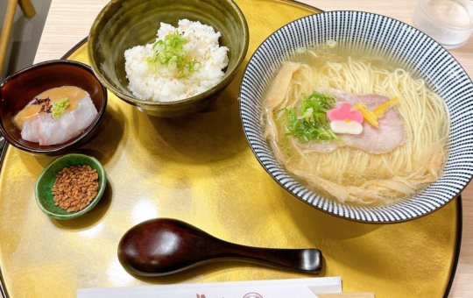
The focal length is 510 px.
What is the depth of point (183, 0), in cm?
52.3
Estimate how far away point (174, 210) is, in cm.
46.1
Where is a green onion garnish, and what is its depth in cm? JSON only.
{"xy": [311, 118], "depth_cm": 46.8}
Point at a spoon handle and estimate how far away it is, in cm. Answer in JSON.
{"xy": [277, 257], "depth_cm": 42.7}
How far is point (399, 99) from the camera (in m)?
0.489
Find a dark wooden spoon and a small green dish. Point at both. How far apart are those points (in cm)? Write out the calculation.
Dark wooden spoon: at (199, 250), depth ≈ 42.7 cm
Small green dish: at (51, 179), depth ≈ 46.3 cm
Offset across the image ≈ 14.7 cm
Depth offset = 46.3 - 42.7 = 3.6 cm
Distance = sqrt(offset across the image^2 + depth offset^2) = sqrt(14.7^2 + 3.6^2) = 15.1 cm
